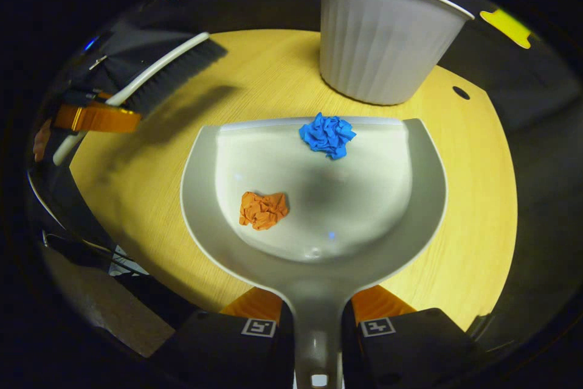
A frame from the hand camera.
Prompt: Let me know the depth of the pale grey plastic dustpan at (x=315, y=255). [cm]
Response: Around 14.5 centimetres.

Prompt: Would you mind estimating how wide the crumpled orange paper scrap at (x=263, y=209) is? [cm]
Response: My estimate is 4.3 centimetres.

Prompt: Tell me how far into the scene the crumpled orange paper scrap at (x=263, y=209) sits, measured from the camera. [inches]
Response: About 6.3 inches from the camera.

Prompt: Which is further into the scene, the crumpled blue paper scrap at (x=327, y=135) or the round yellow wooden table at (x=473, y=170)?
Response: My answer is the round yellow wooden table.

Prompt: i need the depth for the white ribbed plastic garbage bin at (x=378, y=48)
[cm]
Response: I'd say 16.7 centimetres.

